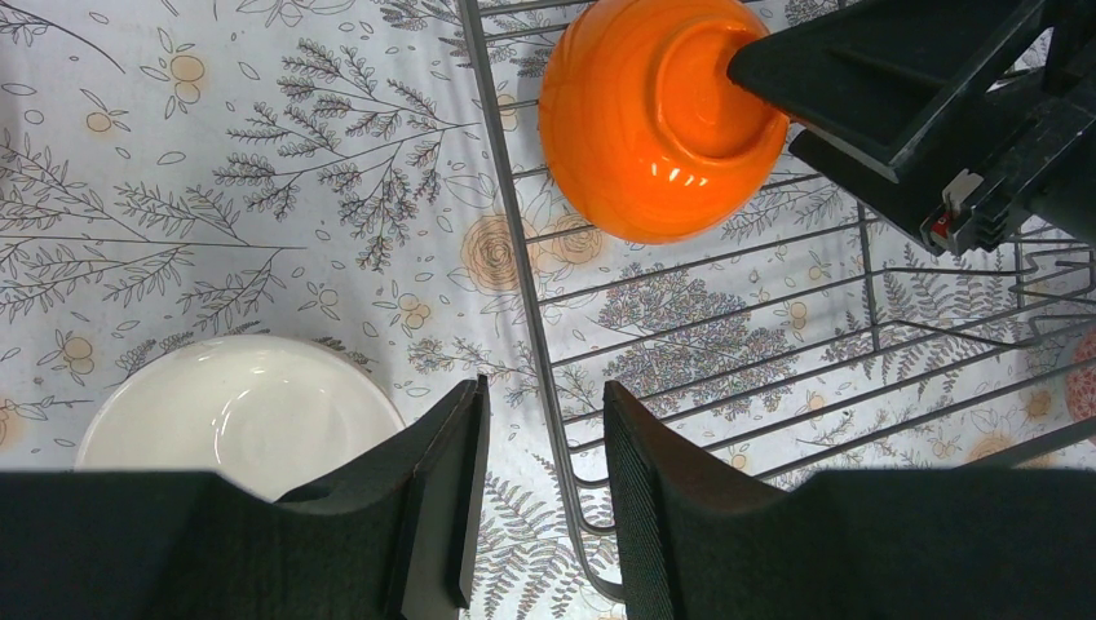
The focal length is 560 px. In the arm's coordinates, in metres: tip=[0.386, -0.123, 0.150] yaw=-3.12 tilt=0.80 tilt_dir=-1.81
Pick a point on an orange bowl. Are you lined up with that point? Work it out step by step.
Orange bowl: at (663, 141)
Spot straight below the gripper: (476, 325)
Offset right in the image ≈ 0.062 m
Offset up in the image ≈ 0.079 m
Image right, in the arm's axes = (cos(yaw), sin(yaw)) = (cos(-3.12), sin(-3.12)) = (-1.000, -0.022)
Image up, in the arm's axes = (-sin(yaw), cos(yaw)) = (0.022, -1.000)
Move = offset right × image right + offset up × image up = 0.062 × (-1.000, -0.022) + 0.079 × (0.022, -1.000) = (-0.060, -0.080) m
Target = tip + move = (0.386, -0.123) + (-0.060, -0.080) = (0.326, -0.203) m
Distance to move = √((-0.060)² + (-0.080)²) = 0.100 m
Lined up (within 0.02 m)? 0.100 ≥ 0.02, so no
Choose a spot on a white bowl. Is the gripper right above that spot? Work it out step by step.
White bowl: at (252, 407)
Spot straight below the gripper: (476, 325)
Offset right in the image ≈ -0.106 m
Offset up in the image ≈ -0.035 m
Image right, in the arm's axes = (cos(yaw), sin(yaw)) = (cos(-3.12), sin(-3.12)) = (-1.000, -0.022)
Image up, in the arm's axes = (-sin(yaw), cos(yaw)) = (0.022, -1.000)
Move = offset right × image right + offset up × image up = -0.106 × (-1.000, -0.022) + (-0.035) × (0.022, -1.000) = (0.105, 0.037) m
Target = tip + move = (0.386, -0.123) + (0.105, 0.037) = (0.491, -0.086) m
Distance to move = √(0.105² + 0.037²) = 0.111 m
Lined up (within 0.02 m)? 0.111 ≥ 0.02, so no
